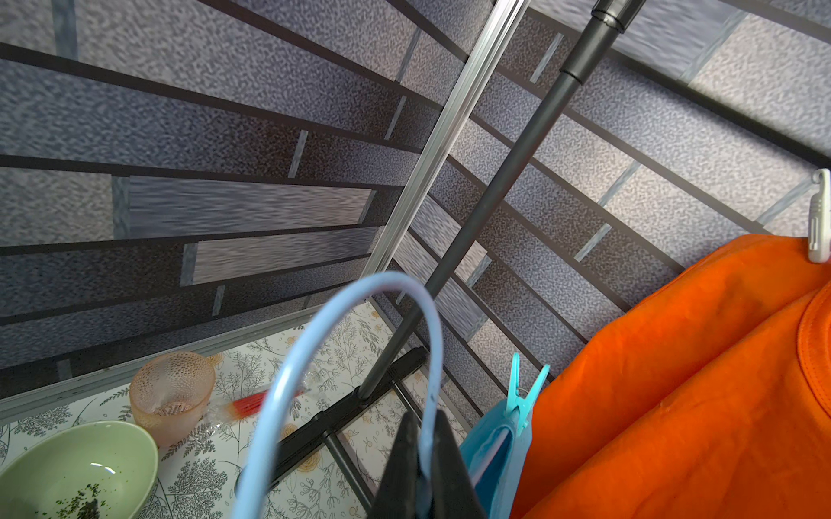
The end effector points straight at the green dish @ (105, 455) after shifting 346 mm to the left and 238 mm down.
Along where the gripper points, the separation between its tips and the green dish @ (105, 455) is 133 mm.
